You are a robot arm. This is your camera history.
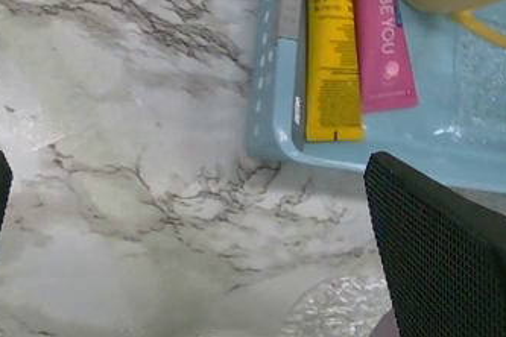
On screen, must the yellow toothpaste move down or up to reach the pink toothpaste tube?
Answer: up
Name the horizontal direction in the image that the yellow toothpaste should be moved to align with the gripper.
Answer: left
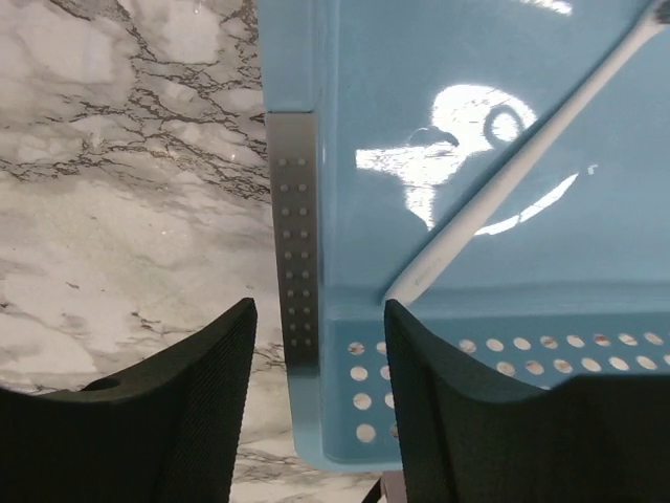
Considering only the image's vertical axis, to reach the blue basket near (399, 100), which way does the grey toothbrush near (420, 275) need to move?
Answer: up
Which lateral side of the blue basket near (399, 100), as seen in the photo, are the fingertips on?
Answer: left
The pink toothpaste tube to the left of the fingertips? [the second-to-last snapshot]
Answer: no
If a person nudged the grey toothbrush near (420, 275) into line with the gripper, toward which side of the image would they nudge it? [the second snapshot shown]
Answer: left
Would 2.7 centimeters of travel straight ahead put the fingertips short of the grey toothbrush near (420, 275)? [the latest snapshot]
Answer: yes
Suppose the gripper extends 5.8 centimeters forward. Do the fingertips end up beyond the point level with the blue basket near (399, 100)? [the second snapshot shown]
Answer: no
